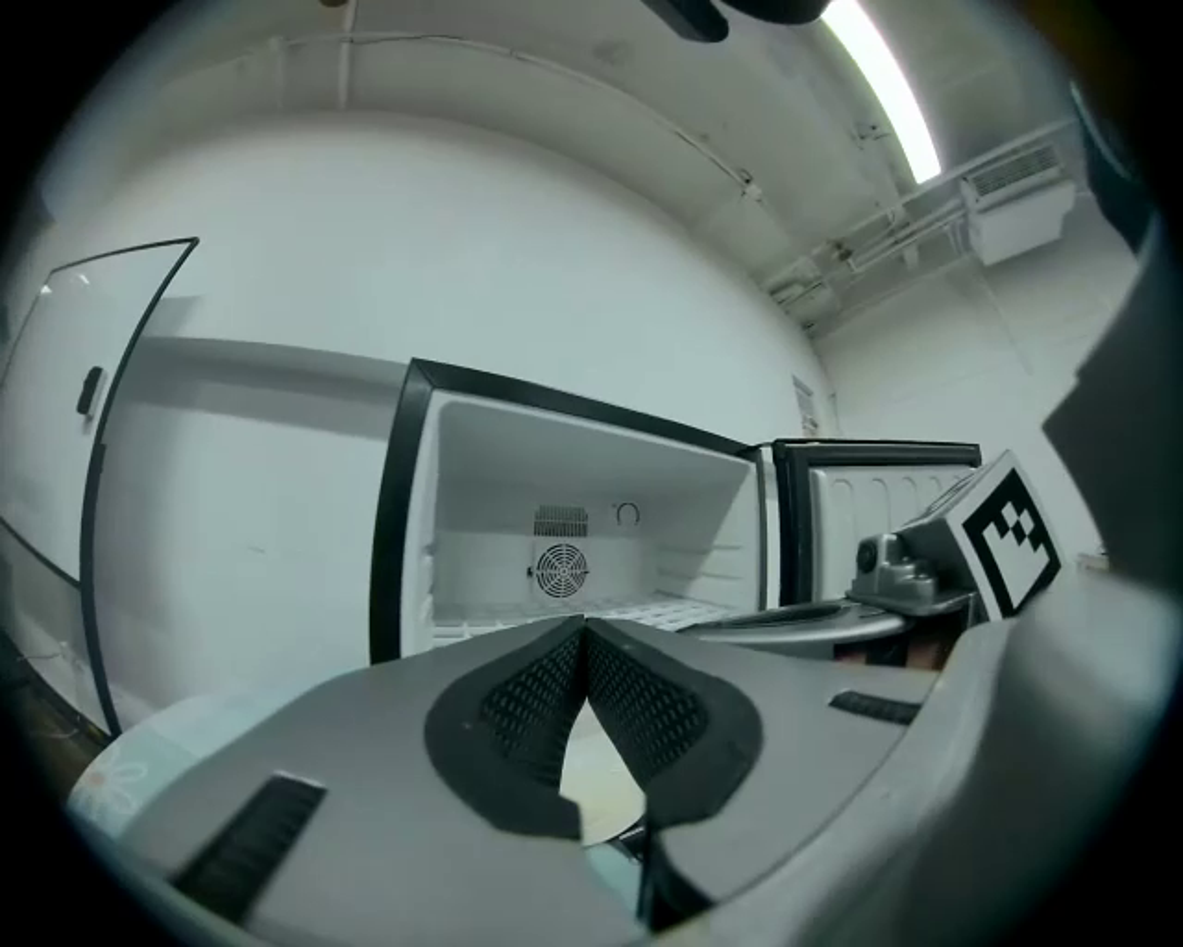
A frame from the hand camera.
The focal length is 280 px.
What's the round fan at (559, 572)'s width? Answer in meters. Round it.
Around 0.08 m.
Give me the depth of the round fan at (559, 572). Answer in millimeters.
Around 395 mm.
